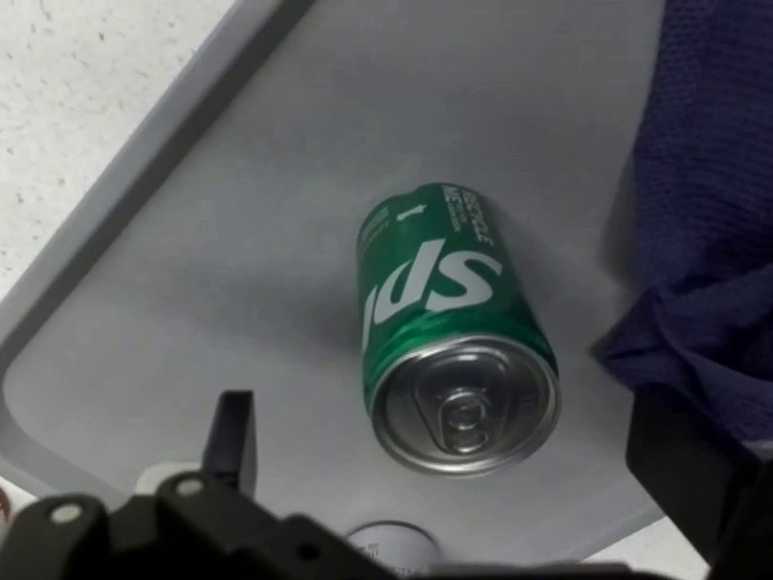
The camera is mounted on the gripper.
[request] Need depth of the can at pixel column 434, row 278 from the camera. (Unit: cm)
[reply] Close to 20.9 cm.
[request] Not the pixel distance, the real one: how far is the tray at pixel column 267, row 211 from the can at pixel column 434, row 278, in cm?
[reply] It's about 9.7 cm.
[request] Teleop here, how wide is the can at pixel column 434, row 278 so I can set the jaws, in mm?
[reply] 51 mm
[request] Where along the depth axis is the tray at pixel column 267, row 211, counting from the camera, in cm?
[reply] It's about 28.2 cm away.
